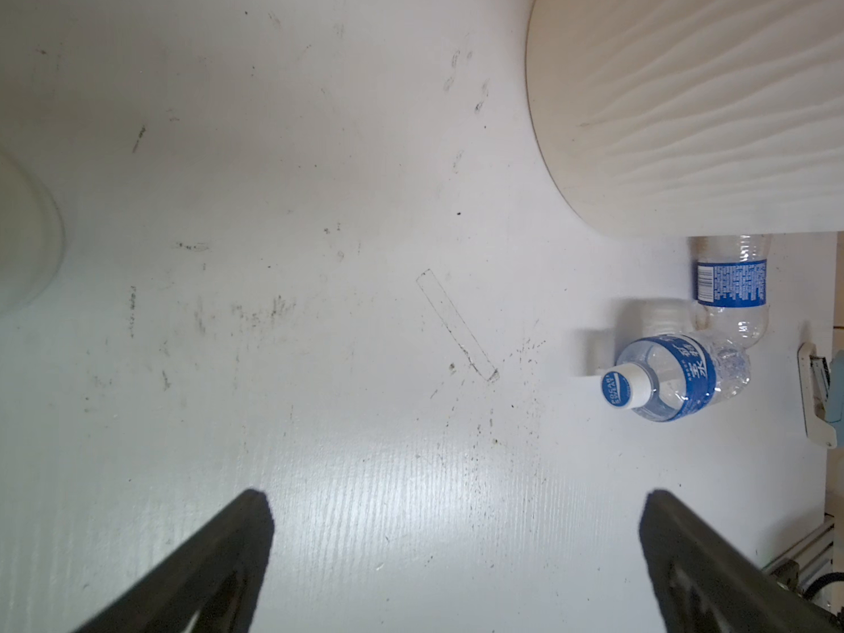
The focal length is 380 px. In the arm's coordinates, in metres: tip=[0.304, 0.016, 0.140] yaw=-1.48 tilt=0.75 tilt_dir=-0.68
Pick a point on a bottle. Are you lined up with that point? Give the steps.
Bottle: at (676, 373)
Going straight down, the gripper lands at: (326, 407)
Error right in the picture ≈ 0.248 m
Error up in the picture ≈ 0.003 m
Picture right, in the arm's axes = (cos(yaw), sin(yaw)) = (cos(-1.48), sin(-1.48)) = (0.091, -0.996)
Picture up, in the arm's axes = (-sin(yaw), cos(yaw)) = (0.996, 0.091)
Move = error right * picture right + error up * picture up = 0.248 * (0.091, -0.996) + 0.003 * (0.996, 0.091) = (0.026, -0.247) m
New position = tip + move = (0.304, 0.016) + (0.026, -0.247) = (0.330, -0.231) m
Length of the move = sqrt(0.026^2 + (-0.247)^2) = 0.248 m
Lined up (within 0.02 m)? 0.248 >= 0.02, so no
